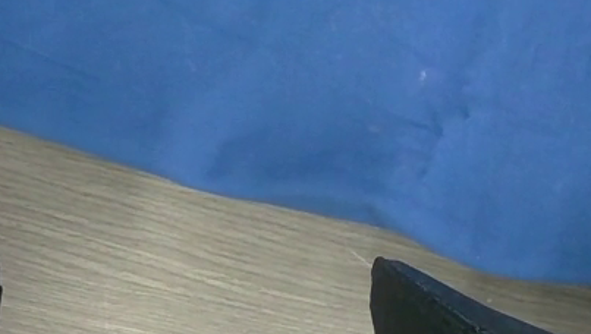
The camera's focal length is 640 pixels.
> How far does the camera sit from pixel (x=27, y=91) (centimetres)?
~27.4 centimetres.
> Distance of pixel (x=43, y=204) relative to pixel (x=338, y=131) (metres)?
~0.149 metres.
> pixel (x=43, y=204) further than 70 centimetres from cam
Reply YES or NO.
NO.
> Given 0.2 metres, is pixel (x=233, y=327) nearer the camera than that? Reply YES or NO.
NO.
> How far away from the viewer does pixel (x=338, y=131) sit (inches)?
~12.8 inches.
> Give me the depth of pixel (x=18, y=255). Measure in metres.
~0.283 metres.
